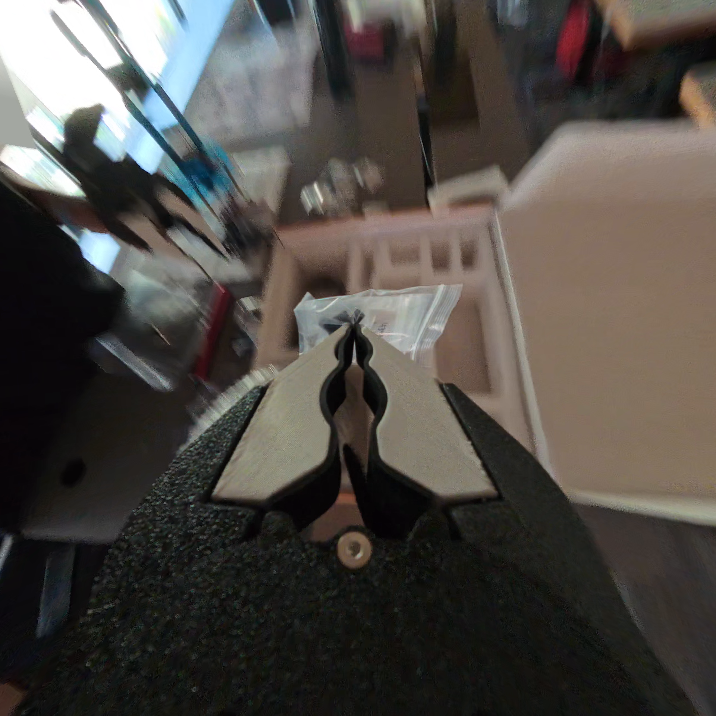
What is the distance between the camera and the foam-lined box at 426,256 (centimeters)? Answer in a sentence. Looking through the camera, the foam-lined box at 426,256 is about 37.5 centimeters away.
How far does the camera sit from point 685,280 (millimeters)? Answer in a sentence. The camera sees point 685,280 at a depth of 311 millimeters.
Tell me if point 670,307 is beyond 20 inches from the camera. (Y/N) N.
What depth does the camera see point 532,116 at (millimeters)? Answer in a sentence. From where the picture was taken, point 532,116 is about 2084 millimeters away.
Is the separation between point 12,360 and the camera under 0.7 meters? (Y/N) Y.
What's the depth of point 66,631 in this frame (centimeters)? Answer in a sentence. From the lens, point 66,631 is about 90.3 centimeters away.
